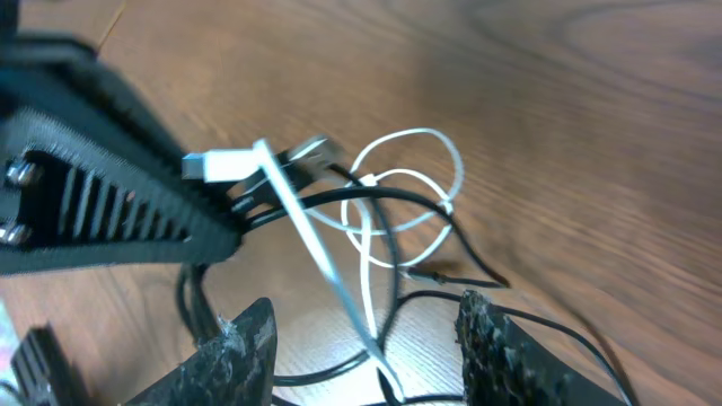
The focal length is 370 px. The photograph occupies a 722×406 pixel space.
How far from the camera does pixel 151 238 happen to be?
123mm

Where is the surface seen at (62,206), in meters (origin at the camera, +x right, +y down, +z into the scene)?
(-0.091, 0.002, 0.112)

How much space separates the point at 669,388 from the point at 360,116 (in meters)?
0.332

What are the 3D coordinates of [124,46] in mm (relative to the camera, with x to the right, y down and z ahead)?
(-452, -300, 703)

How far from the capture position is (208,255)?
129 mm

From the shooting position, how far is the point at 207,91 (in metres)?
0.540

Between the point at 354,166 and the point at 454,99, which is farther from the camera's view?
the point at 354,166

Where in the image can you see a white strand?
(340, 287)

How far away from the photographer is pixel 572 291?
0.873 ft

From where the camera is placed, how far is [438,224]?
326mm

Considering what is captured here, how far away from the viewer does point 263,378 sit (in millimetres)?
89

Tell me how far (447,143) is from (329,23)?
0.789 ft

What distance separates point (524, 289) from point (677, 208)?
0.384ft

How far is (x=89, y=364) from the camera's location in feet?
1.602

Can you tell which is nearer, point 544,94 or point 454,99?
point 544,94

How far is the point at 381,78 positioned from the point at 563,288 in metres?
0.269

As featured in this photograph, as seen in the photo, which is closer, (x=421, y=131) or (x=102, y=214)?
(x=102, y=214)

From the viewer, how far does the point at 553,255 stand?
27.8cm
